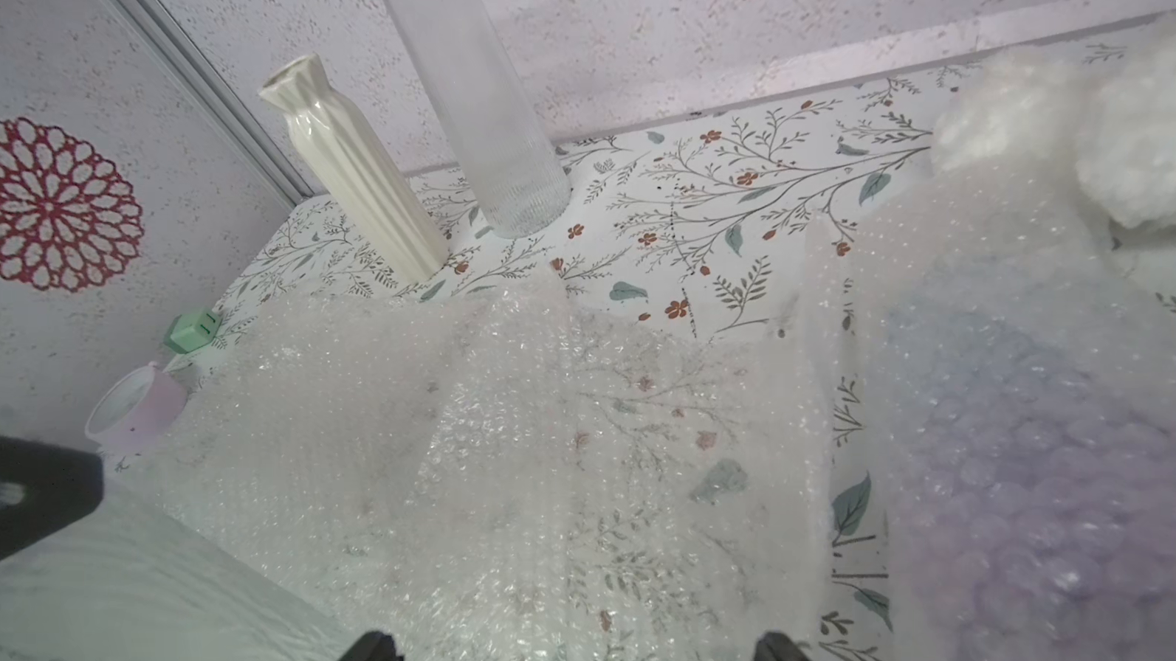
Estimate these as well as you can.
Prompt: Swinging the camera to the right, is the cream ribbed vase lost from view later or earlier than the middle of the current shot?
Response: Earlier.

Prompt: Within the frame, could more equal-width items be lined up side by side to the right of the cream ribbed vase than to its left?
Response: Yes.

